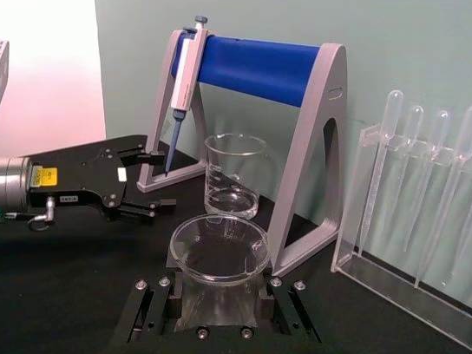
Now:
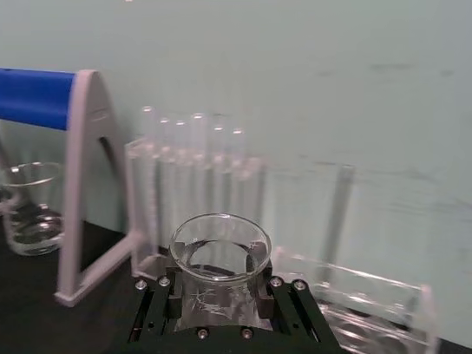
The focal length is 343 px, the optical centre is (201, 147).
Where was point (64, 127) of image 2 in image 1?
[298, 104]
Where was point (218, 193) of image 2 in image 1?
[459, 204]
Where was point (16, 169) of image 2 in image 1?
[220, 137]
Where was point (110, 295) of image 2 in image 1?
[308, 284]
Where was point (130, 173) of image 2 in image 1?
[357, 161]
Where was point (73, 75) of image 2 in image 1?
[316, 48]
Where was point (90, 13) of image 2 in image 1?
out of view
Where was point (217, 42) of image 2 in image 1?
out of view
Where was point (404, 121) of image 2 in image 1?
out of view
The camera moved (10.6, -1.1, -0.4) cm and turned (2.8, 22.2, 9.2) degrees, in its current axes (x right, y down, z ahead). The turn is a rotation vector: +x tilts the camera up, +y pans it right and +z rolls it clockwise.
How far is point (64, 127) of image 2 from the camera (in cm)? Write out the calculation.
Match in image 1: (298, 104)
Lens distortion: small
Without the rotation = (298, 104) rotated by (-2.8, -22.2, -9.2) degrees = (156, 118)
Parallax in x = 156 - 64 = 92 px
Pixels from centre = 156 - 201 = -45 px
Depth = (focal length * move right - pixels from centre * move ahead) / parallax = (343 * 10.6 - (-45) * (-0.4)) / 92 = (3635.8 - 18) / 92 = 3617.8 / 92 = 39.3 cm
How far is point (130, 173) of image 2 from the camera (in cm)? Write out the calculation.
Match in image 1: (357, 161)
Lens distortion: small
Without the rotation = (357, 161) rotated by (-2.8, -22.2, -9.2) degrees = (217, 163)
Parallax in x = 217 - 130 = 87 px
Pixels from centre = 217 - 201 = 16 px
Depth = (focal length * move right - pixels from centre * move ahead) / parallax = (343 * 10.6 - 16 * (-0.4)) / 87 = (3635.8 - (-6.4)) / 87 = 3642.2 / 87 = 41.9 cm
